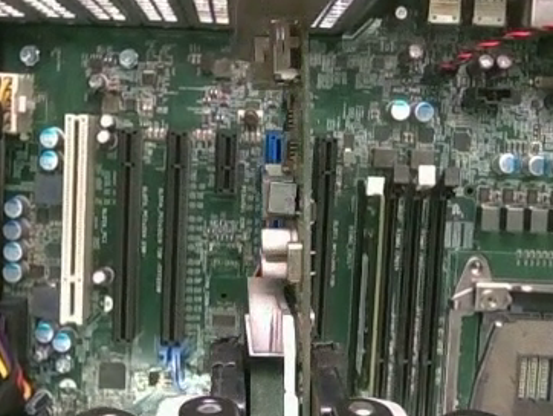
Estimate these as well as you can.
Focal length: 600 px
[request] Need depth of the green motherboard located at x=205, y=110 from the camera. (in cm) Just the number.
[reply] 25.0
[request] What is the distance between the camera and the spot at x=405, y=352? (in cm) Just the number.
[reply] 26.2
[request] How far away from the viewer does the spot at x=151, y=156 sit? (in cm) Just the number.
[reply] 25.0
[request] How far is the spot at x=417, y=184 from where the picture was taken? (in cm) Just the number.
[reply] 24.2
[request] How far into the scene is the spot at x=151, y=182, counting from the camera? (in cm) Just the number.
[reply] 25.1
